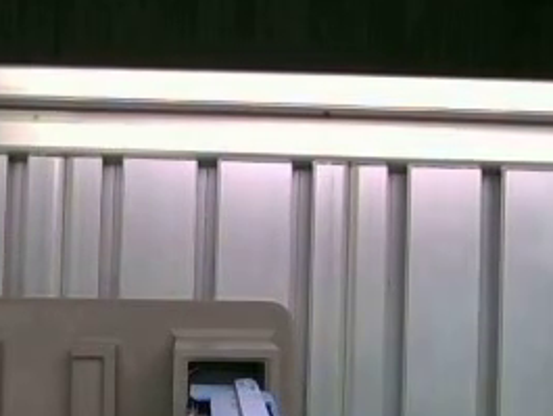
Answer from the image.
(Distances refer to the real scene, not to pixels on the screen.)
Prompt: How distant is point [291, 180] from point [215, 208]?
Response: 0.033m.

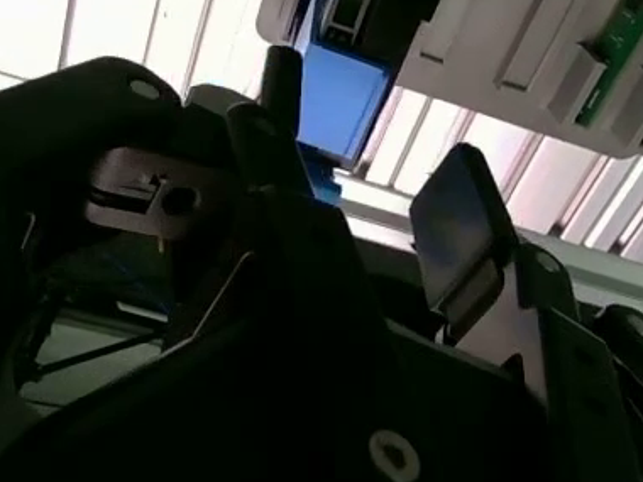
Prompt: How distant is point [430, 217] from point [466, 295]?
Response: 0.027m.

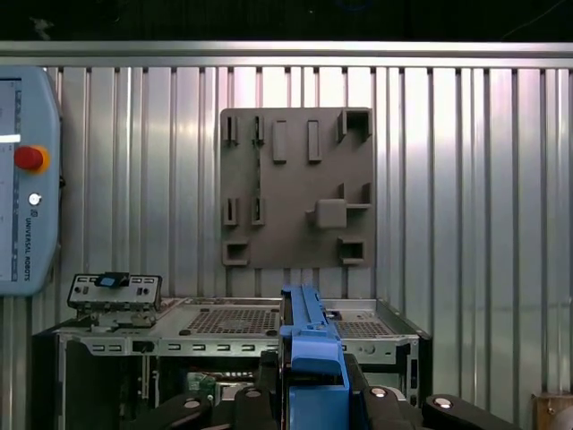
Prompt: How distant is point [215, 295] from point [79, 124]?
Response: 0.303m.

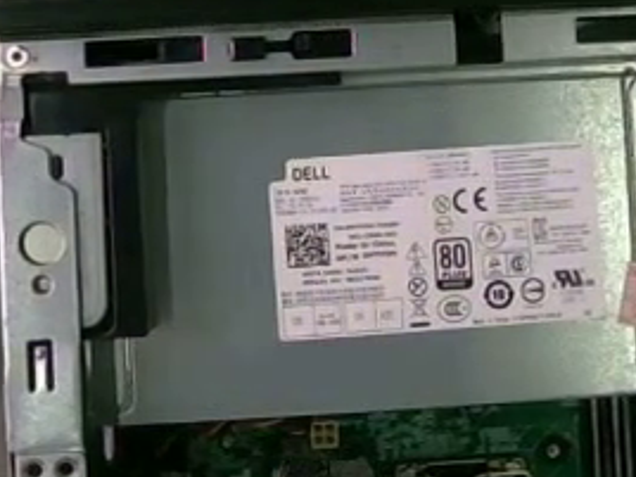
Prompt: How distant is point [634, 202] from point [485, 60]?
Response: 0.050m.

